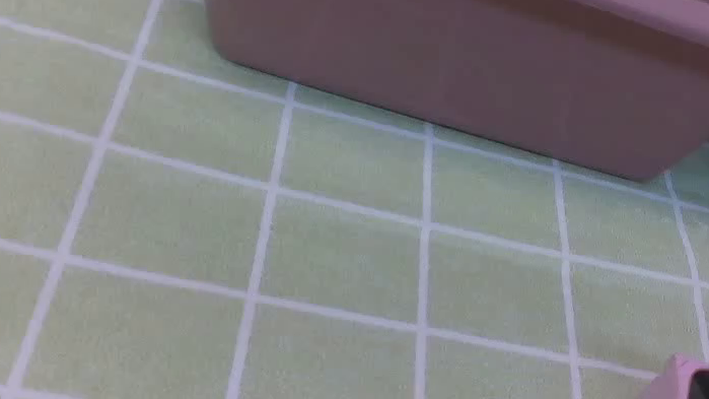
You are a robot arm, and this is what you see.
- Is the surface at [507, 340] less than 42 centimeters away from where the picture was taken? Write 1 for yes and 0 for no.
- 1
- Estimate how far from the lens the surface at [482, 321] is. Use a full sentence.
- In camera coordinates, the surface at [482, 321] has a depth of 25.9 centimeters.
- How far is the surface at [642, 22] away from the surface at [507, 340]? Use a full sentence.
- The distance of the surface at [642, 22] from the surface at [507, 340] is about 9.5 centimeters.
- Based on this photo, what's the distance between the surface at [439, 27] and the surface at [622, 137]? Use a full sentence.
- The Euclidean distance from the surface at [439, 27] to the surface at [622, 137] measures 7.8 centimeters.
